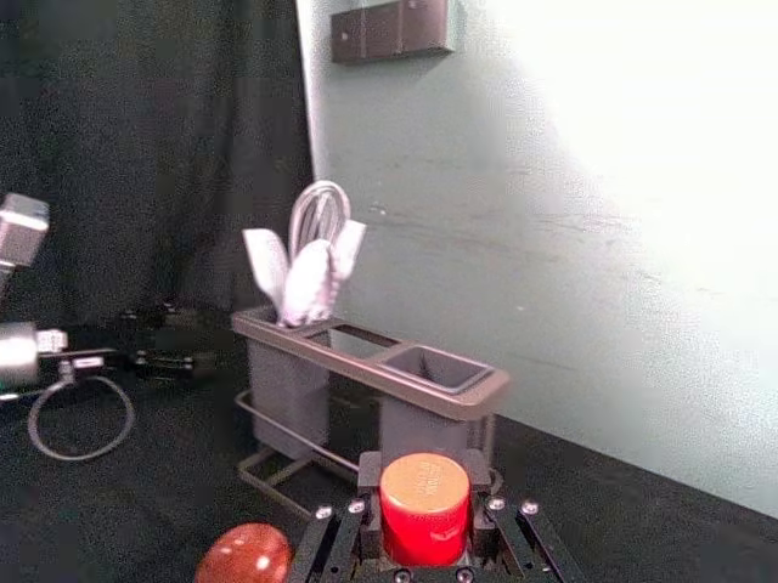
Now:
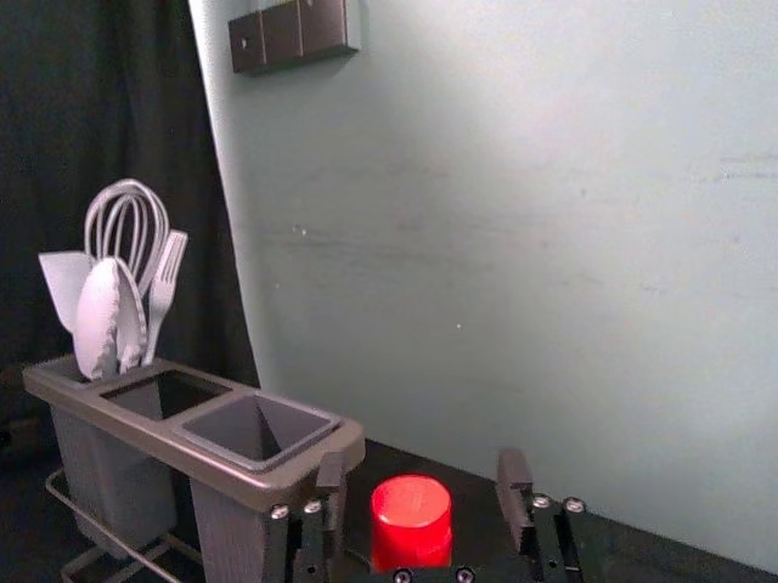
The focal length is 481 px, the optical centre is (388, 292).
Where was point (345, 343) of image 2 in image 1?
[411, 314]
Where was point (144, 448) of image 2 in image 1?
[353, 376]
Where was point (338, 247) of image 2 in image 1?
[414, 228]
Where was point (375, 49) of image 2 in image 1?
[469, 52]
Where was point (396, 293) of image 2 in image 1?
[465, 274]
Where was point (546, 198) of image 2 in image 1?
[616, 201]
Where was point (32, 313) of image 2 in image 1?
[150, 267]
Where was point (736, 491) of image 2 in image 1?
[761, 473]
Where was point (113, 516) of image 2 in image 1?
[294, 427]
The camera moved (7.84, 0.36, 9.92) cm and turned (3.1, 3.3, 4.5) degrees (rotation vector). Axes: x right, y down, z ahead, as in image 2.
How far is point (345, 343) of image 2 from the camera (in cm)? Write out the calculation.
Same point in image 1: (411, 314)
Lens distortion: small
Corrected for the turn = (411, 314) rotated by (-3.1, -3.3, -4.5) degrees = (386, 339)
Disparity in x = 386 − 345 = 41 px
Pixels from centre = 386 − 388 = -2 px
Depth = (focal length × move right − pixels from centre × move ahead) / disparity = (481 × 7.84 − (-2) × 9.92) / 41 = (3771.04 − (-19.84)) / 41 = 3790.88 / 41 = 92.5 cm
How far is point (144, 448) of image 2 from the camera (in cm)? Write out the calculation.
Same point in image 1: (353, 376)
Lens distortion: small
Corrected for the turn = (353, 376) rotated by (-3.1, -3.3, -4.5) degrees = (332, 407)
Disparity in x = 332 − 144 = 188 px
Pixels from centre = 332 − 388 = -56 px
Depth = (focal length × move right − pixels from centre × move ahead) / disparity = (481 × 7.84 − (-56) × 9.92) / 188 = (3771.04 − (-555.52)) / 188 = 4326.56 / 188 = 23.0 cm
